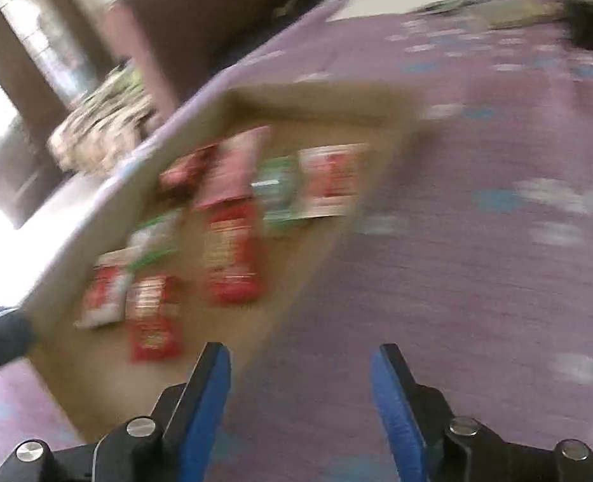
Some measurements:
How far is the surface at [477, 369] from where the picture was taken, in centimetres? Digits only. 15.4
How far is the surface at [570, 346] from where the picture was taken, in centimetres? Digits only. 14.1
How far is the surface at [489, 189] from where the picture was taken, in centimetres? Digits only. 21.6
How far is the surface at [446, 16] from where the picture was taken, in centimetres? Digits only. 41.4
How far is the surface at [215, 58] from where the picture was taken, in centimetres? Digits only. 135.2
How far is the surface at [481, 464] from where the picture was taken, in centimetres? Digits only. 6.0
